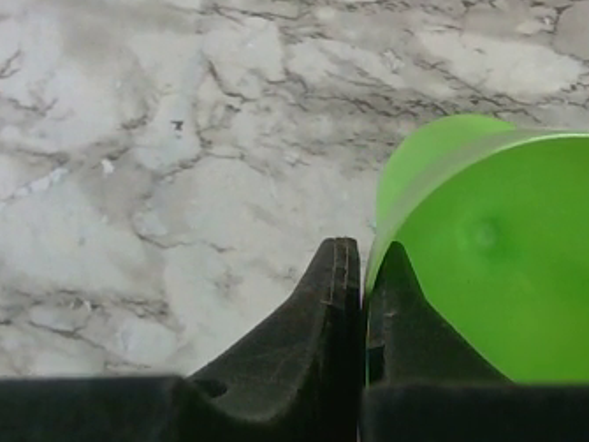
the camera and the spot at (65,14) less than 10 inches apart?
A) No B) Yes

A) No

how far between the spot at (343,27) and the spot at (428,88)
A) 2.0 inches B) 1.0 inches C) 3.9 inches D) 0.5 inches

A) 2.0 inches

Not the pixel distance, the real one: how far is the spot at (545,23) from the spot at (422,60)?
A) 0.2 inches B) 1.1 inches C) 2.3 inches D) 0.5 inches

C) 2.3 inches

depth from camera for the spot at (343,27)
A) 12.7 inches B) 24.3 inches C) 46.6 inches

A) 12.7 inches

Checking: how far is the spot at (428,88) from my camera right now?
A) 12.4 inches B) 8.6 inches C) 5.9 inches D) 4.1 inches

A) 12.4 inches

I'd like the distance from the camera to the spot at (422,60).
A) 12.3 inches B) 2.7 inches C) 1.2 inches D) 5.7 inches

A) 12.3 inches

